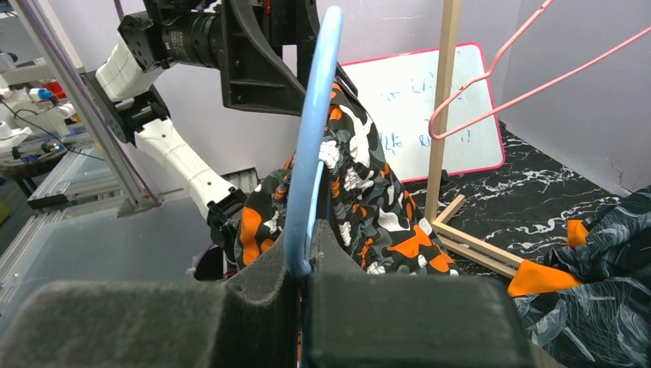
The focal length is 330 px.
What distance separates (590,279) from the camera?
461mm

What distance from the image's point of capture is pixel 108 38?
657 mm

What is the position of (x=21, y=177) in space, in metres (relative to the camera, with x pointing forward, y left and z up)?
(1.229, 1.139, 0.037)

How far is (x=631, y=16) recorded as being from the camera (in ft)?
2.00

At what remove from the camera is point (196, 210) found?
2.628 ft

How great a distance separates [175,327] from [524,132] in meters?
1.05

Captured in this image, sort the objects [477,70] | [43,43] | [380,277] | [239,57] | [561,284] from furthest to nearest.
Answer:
[477,70] > [43,43] > [561,284] > [239,57] > [380,277]

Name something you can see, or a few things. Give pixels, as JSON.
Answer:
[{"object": "shorts", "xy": [361, 199]}, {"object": "hanger", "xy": [315, 115]}]

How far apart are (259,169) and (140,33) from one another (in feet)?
1.87

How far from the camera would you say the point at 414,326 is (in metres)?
0.03

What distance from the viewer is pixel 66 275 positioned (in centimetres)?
67.6

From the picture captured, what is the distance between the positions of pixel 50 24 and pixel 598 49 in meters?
1.07

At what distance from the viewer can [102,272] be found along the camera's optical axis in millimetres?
670

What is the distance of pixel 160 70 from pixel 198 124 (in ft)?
1.21

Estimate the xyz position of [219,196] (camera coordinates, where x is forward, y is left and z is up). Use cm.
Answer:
(56.2, 17.9, -1.5)

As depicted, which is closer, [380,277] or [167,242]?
[380,277]

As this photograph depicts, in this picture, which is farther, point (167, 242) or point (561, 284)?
point (167, 242)

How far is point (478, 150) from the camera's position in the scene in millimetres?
735
